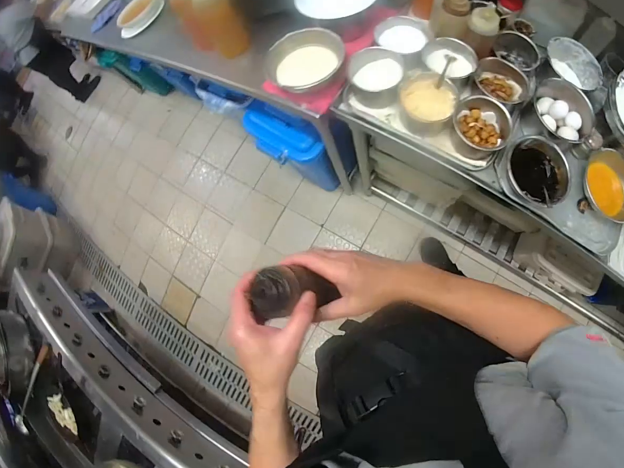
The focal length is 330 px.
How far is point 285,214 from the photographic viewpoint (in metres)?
1.638

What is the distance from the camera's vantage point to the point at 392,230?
5.059 ft

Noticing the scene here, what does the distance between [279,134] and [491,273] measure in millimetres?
1192

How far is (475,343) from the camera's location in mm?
345

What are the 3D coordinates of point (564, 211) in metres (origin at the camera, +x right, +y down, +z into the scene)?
(0.544, -0.056, 0.553)

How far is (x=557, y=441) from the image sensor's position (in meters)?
0.127

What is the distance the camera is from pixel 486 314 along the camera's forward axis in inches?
13.10

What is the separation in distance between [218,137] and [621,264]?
2.005 meters

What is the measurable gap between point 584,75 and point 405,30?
0.484m

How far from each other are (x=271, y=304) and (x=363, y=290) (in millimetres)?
114

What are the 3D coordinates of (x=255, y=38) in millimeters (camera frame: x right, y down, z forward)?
(-171, -514, 745)

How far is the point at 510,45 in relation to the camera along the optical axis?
0.615m

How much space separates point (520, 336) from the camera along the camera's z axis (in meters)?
0.312

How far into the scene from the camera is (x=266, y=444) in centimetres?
34.4

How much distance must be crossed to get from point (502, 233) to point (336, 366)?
119.3cm

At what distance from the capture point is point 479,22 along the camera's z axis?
19.37 inches

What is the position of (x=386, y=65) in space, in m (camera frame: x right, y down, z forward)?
(0.144, -0.364, 0.620)
